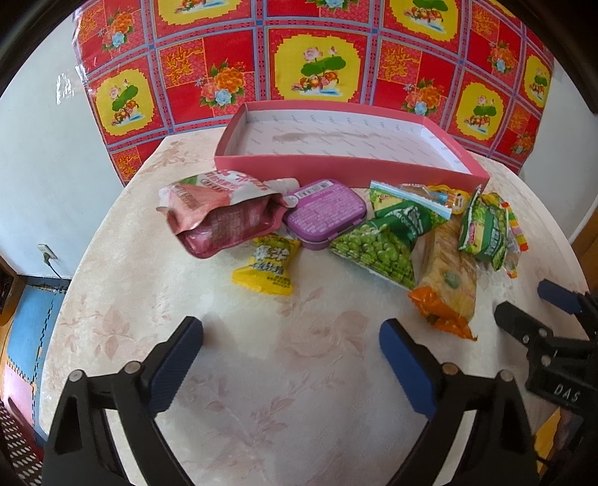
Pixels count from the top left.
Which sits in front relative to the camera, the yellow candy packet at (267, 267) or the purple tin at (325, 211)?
The yellow candy packet.

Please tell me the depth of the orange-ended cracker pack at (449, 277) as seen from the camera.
Approx. 10.6 cm.

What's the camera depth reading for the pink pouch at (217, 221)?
Approx. 10.6 cm.

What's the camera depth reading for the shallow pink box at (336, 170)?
Approx. 17.7 cm.

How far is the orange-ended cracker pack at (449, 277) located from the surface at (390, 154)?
Approx. 18.7 cm.

